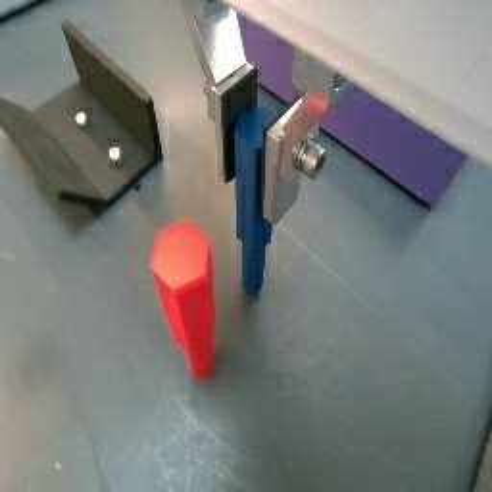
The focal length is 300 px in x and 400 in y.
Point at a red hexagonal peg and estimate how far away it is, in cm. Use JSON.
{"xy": [189, 289], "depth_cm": 10.6}
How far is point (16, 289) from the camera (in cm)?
21.0
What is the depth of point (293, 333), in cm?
20.3
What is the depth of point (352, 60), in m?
0.069
